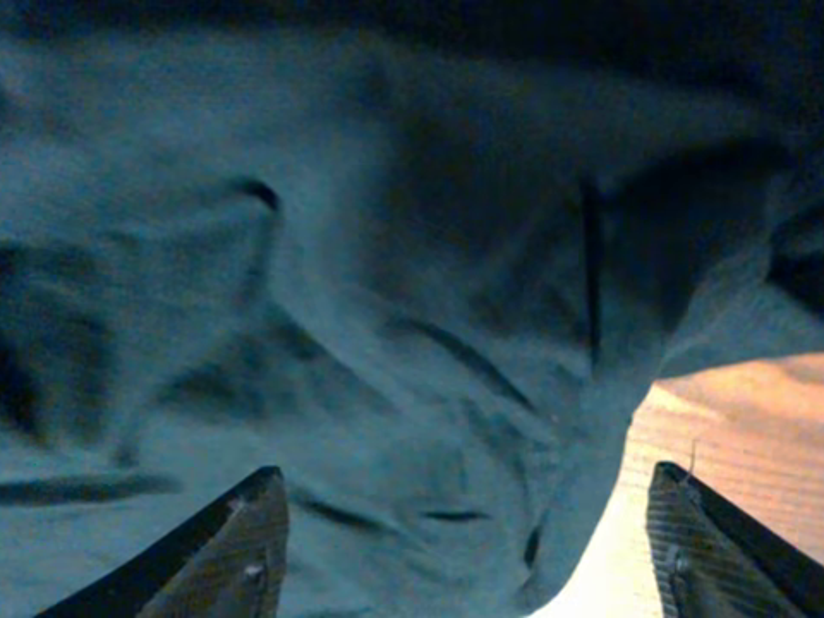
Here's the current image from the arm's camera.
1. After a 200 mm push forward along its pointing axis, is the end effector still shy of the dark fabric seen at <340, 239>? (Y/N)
N
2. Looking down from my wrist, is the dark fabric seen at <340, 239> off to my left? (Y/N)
Y
